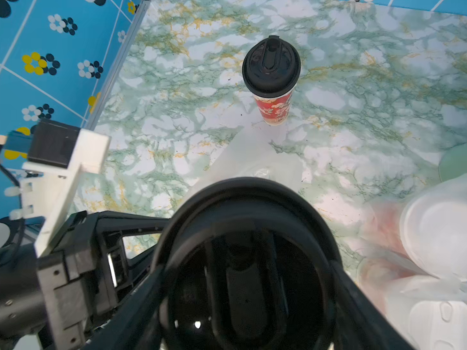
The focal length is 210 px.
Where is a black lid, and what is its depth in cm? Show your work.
Pixel: (271, 63)
Endpoints: (251, 48), (291, 88)
Apparent size = √((291 - 251)² + (88 - 48)²) = 57 px
True size ≈ 8.5 cm
Depth = focal length × true size / apparent size = 210 × 8.5 / 57 = 31.3 cm
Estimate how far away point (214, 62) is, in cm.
54.0
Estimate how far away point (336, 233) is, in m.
0.41
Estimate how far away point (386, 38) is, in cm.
47.8
